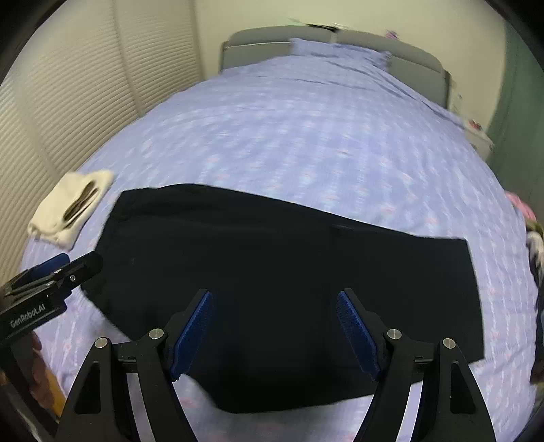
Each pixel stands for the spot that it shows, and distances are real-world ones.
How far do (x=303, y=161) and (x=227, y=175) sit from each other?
15.5cm

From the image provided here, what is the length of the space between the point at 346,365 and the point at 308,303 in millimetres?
89

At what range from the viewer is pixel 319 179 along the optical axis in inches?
14.69

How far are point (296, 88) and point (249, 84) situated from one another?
27.9cm

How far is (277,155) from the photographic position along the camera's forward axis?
1.375 feet

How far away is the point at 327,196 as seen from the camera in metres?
0.345

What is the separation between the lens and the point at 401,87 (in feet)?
2.743

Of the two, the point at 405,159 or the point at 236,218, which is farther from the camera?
the point at 405,159

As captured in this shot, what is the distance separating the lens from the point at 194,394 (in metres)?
0.177

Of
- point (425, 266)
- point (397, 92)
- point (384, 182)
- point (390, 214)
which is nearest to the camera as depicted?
point (425, 266)

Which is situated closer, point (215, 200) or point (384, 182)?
point (215, 200)

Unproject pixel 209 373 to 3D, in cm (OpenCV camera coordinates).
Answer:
(-6.9, 14.8, 17.8)

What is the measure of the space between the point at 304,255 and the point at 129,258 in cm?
28.1

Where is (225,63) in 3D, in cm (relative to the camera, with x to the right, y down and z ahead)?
(-41.9, -143.9, 130.4)

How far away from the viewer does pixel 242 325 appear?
222mm

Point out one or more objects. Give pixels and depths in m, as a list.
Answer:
- lilac bed [305,143]: 0.450 m
- folded black pants [278,278]: 0.257 m

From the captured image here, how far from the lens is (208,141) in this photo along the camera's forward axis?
48.1cm

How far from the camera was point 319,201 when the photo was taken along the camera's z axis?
339mm
